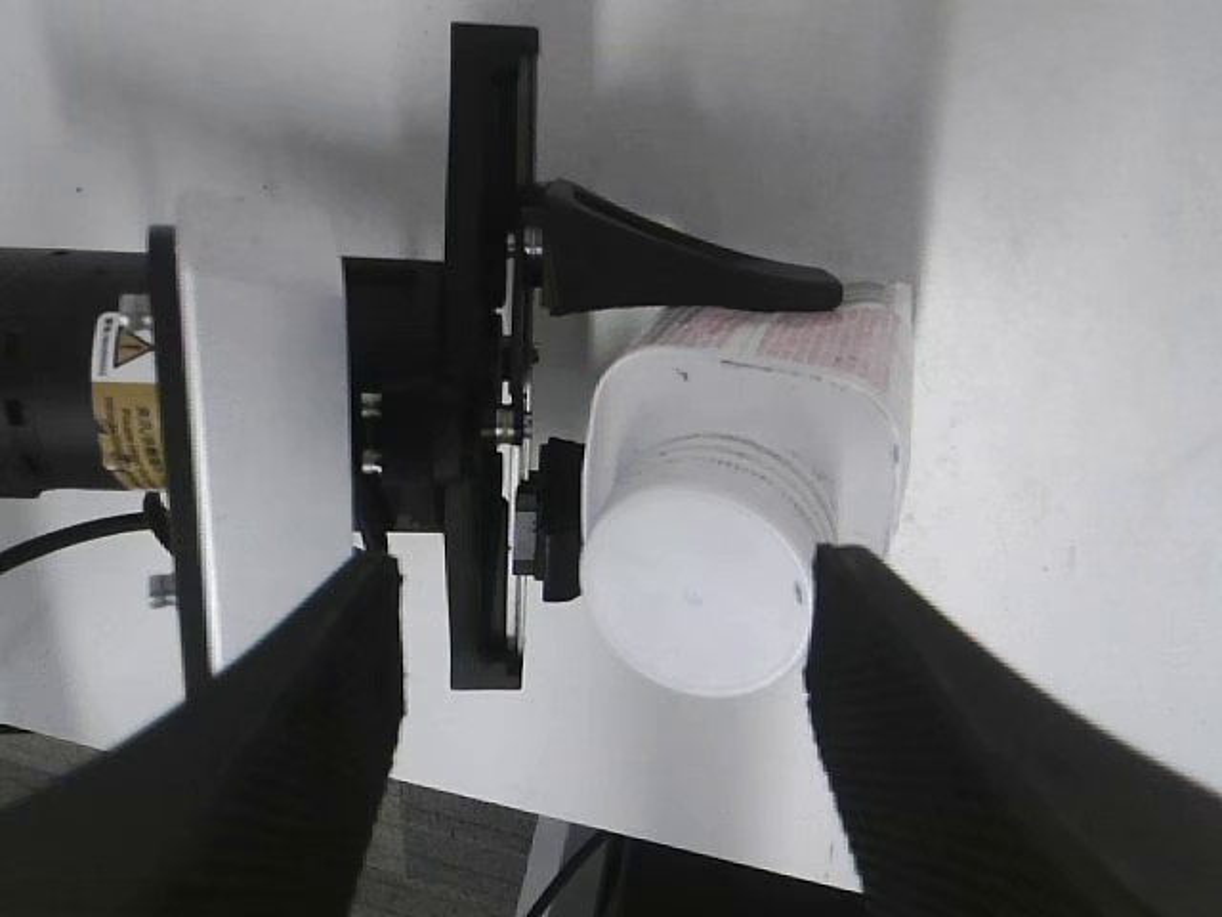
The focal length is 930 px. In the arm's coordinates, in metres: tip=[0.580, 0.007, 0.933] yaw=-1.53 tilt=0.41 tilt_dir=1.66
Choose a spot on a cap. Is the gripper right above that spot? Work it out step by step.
Cap: pixel (692, 583)
Going straight down, the gripper lands at: (676, 514)
Offset right in the picture ~ 0.004 m
Offset up in the picture ~ -0.011 m
Picture right, in the arm's axes = (cos(yaw), sin(yaw)) = (cos(-1.53), sin(-1.53)) = (0.041, -0.999)
Picture up, in the arm's axes = (-sin(yaw), cos(yaw)) = (0.999, 0.041)
Move = offset right * picture right + offset up * picture up = 0.004 * (0.041, -0.999) + (-0.011) * (0.999, 0.041) = (-0.011, -0.004) m
Goal = tip + move = (0.580, 0.007) + (-0.011, -0.004) = (0.569, 0.003) m
Length of the move = sqrt((-0.011)**2 + (-0.004)**2) = 0.012 m
Lined up (within 0.02 m)? 0.012 < 0.02, so yes
